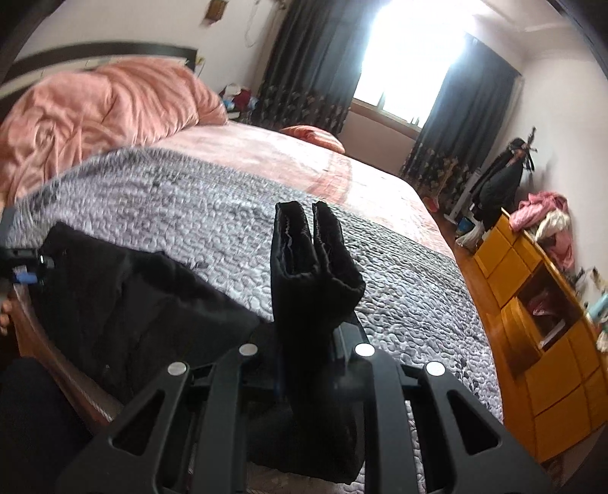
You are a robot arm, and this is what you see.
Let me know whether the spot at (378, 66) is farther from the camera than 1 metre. yep
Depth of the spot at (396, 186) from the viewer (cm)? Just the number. 132.1
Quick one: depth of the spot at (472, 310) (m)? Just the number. 0.563
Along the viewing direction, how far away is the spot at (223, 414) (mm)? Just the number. 50
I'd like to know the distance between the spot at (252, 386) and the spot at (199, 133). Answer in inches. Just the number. 51.5
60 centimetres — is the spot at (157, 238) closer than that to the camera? yep
